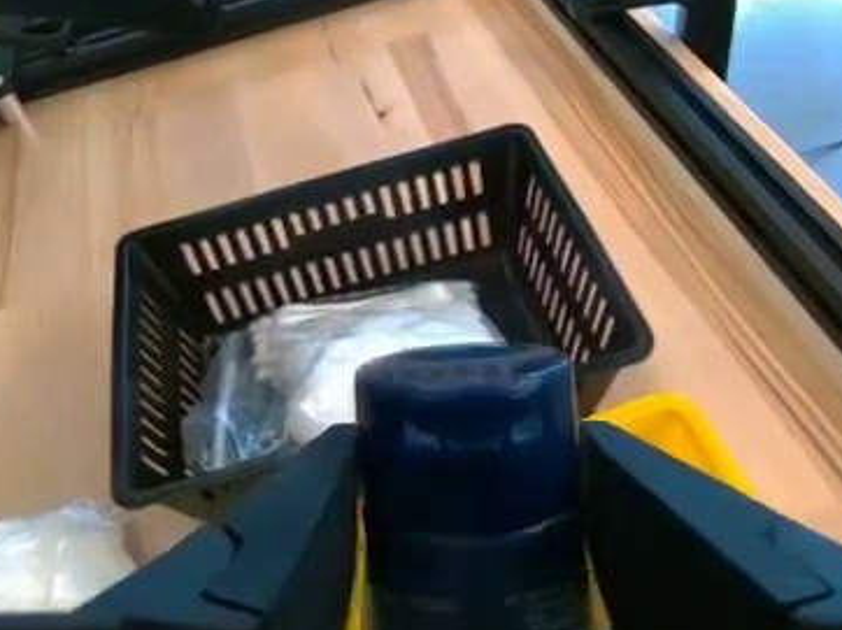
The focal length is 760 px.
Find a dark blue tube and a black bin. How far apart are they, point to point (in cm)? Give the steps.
Dark blue tube: at (459, 510), depth ≈ 8.6 cm
Black bin: at (373, 308), depth ≈ 25.9 cm
Offset in the image plane ≈ 3.1 cm
Depth offset = 25.9 - 8.6 = 17.3 cm
Straight-line distance = sqrt(offset in the image plane^2 + depth offset^2) = sqrt(3.1^2 + 17.3^2) = 17.6 cm
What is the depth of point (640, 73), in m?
0.353
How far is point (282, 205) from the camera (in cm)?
27.4
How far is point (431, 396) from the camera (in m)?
0.087
